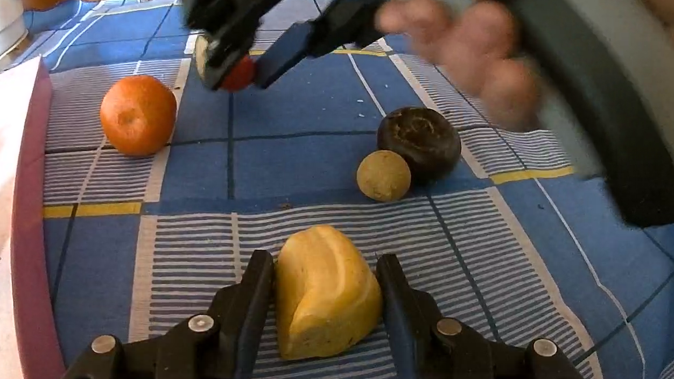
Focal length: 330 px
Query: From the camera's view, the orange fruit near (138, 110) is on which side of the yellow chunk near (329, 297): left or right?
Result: left
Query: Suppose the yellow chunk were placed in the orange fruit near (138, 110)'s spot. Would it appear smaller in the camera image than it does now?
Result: yes
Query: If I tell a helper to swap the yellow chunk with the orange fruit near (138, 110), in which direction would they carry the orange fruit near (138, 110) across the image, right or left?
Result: right
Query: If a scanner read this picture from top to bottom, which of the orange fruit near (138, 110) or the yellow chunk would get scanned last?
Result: the yellow chunk
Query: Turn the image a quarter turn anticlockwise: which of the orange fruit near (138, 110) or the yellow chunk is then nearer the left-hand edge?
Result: the orange fruit
